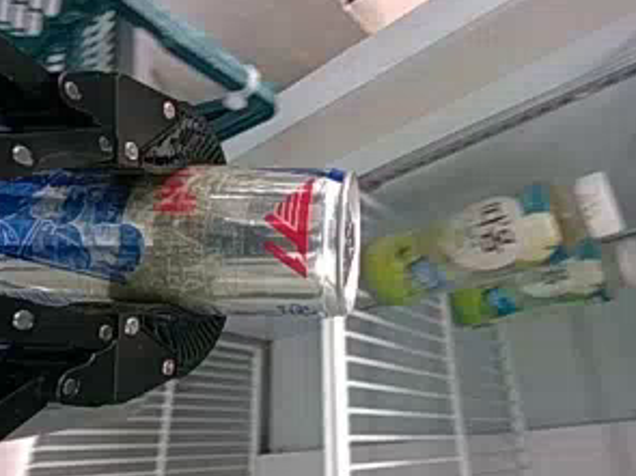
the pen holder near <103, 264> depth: Not in this picture
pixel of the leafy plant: Not found
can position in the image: <268, 231>
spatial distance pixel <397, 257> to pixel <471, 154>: 0.100 metres
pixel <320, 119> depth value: 0.322 metres
